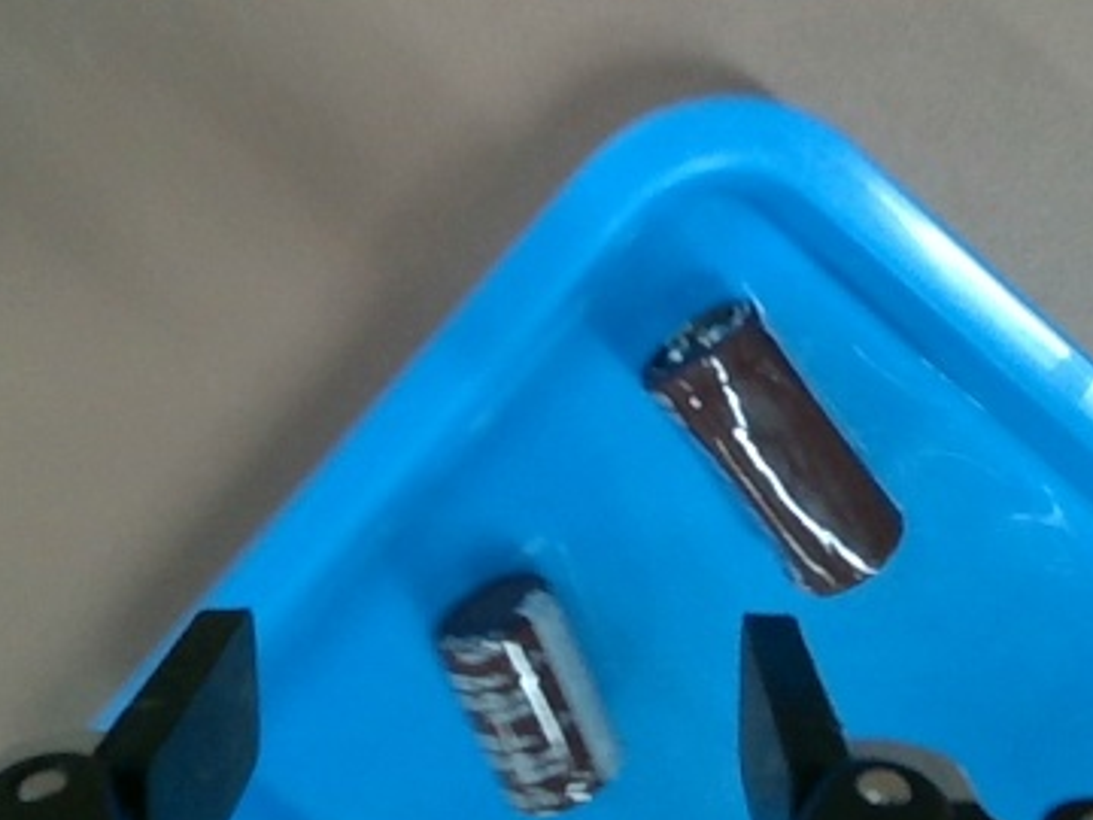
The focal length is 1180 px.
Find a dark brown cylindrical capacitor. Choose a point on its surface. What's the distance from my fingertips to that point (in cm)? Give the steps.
Where the fingertips would meet: pixel (494, 703), depth ≈ 16.4 cm
Dark brown cylindrical capacitor: pixel (724, 375), depth ≈ 24.5 cm
Forward = object depth - fingertip depth = 24.5 - 16.4 = 8.1 cm
Right of the fingertips ≈ 4.3 cm
Down from the fingertips ≈ -3.8 cm
Distance = √(forward² + right² + down²) = √(8.1² + 4.3² + (-3.8)²) = 9.9 cm
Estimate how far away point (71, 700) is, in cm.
29.5
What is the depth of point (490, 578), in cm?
28.3
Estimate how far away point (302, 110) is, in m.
0.260
